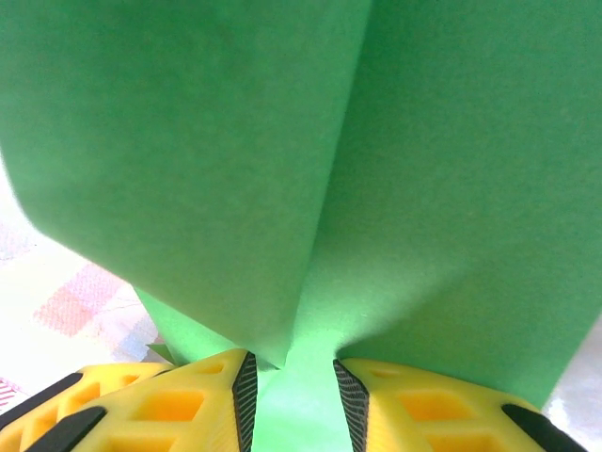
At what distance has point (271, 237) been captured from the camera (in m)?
0.07

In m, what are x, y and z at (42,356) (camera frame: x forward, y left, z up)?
(0.257, 0.178, -0.091)

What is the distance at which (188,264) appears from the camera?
0.08 meters

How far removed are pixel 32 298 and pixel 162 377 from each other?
0.13 meters

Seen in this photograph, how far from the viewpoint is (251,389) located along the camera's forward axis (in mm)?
91

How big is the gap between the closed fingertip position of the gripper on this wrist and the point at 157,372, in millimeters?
48

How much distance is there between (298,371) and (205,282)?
3.6cm

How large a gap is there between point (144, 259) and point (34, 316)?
0.499 ft

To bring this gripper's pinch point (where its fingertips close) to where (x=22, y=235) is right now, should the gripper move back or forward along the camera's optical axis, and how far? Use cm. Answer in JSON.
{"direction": "forward", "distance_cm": 2.6}

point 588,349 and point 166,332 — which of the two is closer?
point 588,349

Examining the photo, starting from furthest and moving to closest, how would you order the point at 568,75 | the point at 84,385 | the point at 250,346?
the point at 84,385, the point at 250,346, the point at 568,75

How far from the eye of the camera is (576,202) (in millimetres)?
46

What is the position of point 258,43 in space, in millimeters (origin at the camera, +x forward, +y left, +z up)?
(46, 5, 23)

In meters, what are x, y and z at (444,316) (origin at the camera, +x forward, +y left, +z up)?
(0.063, -0.026, -0.015)

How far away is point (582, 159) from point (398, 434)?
0.148 ft

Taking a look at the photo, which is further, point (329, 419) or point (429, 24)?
point (329, 419)

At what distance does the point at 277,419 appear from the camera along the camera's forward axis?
4.61 inches

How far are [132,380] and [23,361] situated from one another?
279 mm

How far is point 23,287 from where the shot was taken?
160 mm

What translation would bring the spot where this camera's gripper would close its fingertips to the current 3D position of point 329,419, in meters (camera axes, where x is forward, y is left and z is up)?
(0.013, -0.008, -0.020)

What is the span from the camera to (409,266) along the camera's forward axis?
61 millimetres

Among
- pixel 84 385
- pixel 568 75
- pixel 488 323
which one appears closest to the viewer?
pixel 568 75

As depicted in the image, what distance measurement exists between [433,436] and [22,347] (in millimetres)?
306

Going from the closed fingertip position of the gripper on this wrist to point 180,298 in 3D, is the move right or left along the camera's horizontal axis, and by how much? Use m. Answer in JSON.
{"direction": "left", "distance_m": 0.028}

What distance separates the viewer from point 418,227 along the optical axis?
5.6 cm

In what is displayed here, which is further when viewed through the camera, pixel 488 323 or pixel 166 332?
pixel 166 332

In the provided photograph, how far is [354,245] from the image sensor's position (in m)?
0.06
